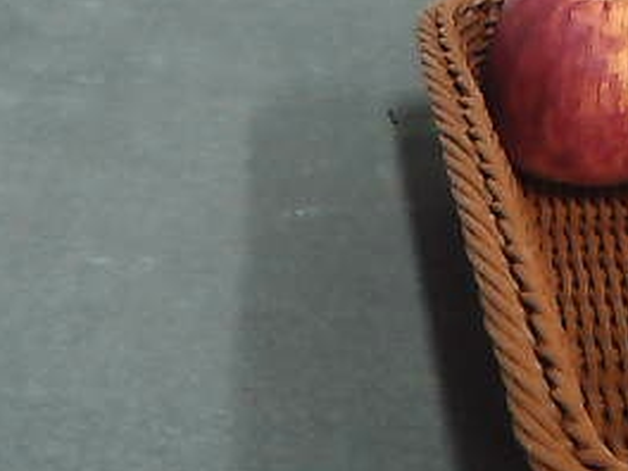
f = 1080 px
depth at the point at (379, 250) = 15.2 in
range to the point at (20, 315) = 13.3 in
the point at (491, 469)–the point at (32, 293) distance = 6.1 in
the point at (32, 293) camera depth = 13.7 in
the point at (610, 122) distance to camera = 14.8 in
the point at (491, 469) depth (from camera) = 11.7 in
3D dist the point at (379, 250) to the point at (610, 122) = 3.4 in
the point at (177, 74) camera range = 19.9 in
